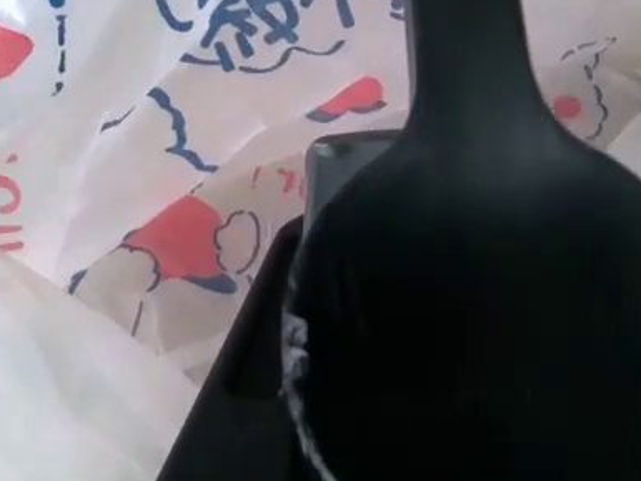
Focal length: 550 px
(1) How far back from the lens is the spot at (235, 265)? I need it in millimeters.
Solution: Approximately 227 mm.
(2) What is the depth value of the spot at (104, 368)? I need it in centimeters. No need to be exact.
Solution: Approximately 16 cm.
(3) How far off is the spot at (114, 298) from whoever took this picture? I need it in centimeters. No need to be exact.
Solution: Approximately 22 cm.
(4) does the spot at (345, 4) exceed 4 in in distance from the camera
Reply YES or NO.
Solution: YES.
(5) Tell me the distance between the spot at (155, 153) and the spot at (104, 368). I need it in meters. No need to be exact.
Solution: Approximately 0.07 m.
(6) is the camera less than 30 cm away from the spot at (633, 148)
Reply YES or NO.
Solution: YES.
